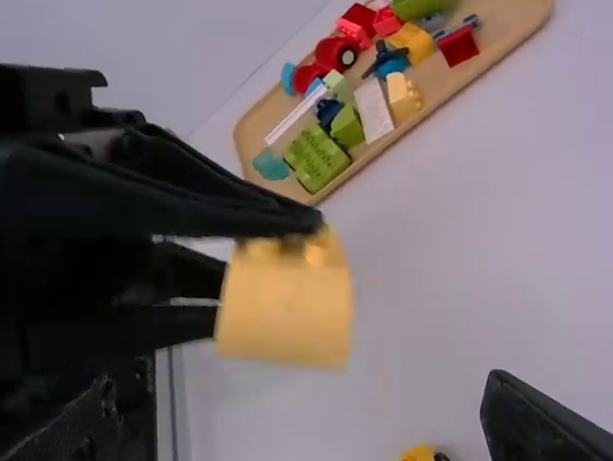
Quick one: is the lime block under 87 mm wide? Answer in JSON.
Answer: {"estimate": true}
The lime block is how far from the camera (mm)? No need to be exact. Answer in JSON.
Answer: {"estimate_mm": 495}
